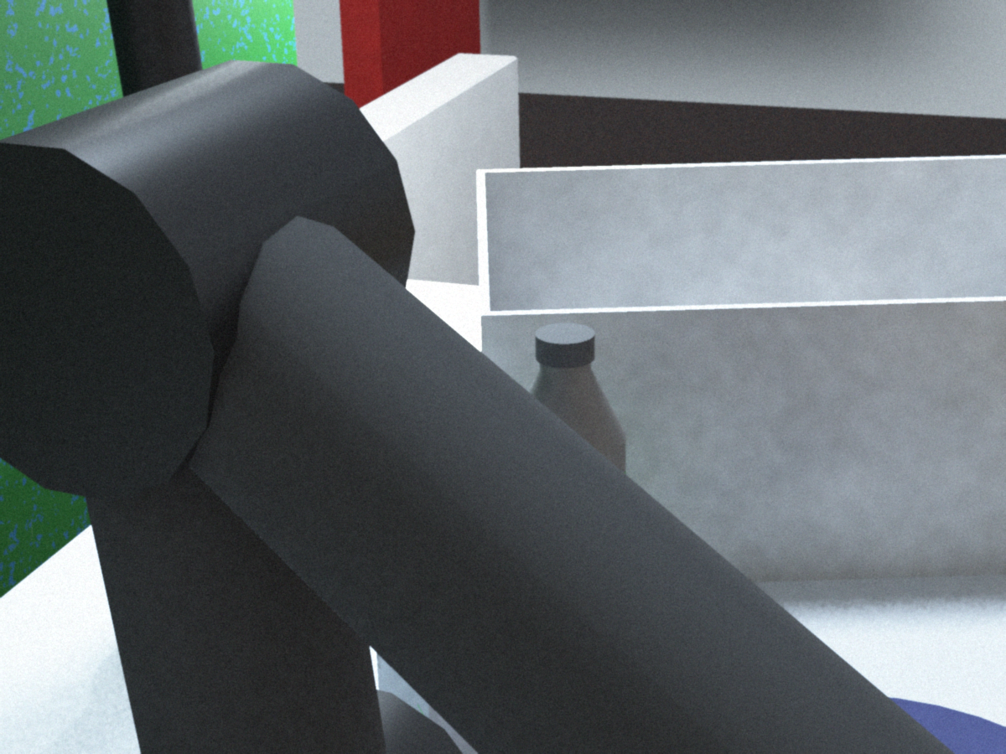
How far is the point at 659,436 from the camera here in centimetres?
94.8

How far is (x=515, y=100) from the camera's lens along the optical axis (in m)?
2.601

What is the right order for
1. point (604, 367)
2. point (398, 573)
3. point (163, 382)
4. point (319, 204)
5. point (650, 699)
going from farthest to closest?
point (604, 367), point (319, 204), point (163, 382), point (398, 573), point (650, 699)

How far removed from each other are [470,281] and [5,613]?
1.567 meters

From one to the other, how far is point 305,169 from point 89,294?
0.074 metres

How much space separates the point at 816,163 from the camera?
1.195m

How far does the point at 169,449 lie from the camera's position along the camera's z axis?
17.52 inches

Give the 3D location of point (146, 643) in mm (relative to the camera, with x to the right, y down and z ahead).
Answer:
(-105, 79, 499)

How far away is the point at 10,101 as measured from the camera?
1093 millimetres

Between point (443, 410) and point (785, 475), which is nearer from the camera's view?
point (443, 410)

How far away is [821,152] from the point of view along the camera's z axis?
4938 mm

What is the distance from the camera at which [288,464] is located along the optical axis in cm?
42.4

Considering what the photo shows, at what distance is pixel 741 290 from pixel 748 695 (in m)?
0.873

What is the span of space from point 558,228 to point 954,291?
0.293 meters

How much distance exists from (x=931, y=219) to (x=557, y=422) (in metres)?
0.839

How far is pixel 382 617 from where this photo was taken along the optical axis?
1.356 ft

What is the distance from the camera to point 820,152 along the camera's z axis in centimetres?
493.9

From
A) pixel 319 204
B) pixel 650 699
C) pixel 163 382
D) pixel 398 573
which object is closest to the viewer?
pixel 650 699

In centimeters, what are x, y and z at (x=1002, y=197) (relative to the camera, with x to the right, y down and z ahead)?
(35.6, -12.8, 120.7)

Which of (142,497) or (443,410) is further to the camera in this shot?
(142,497)

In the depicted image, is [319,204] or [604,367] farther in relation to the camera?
[604,367]

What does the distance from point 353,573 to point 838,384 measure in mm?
571

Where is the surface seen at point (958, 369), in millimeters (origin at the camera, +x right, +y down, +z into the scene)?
(252, -4, 937)
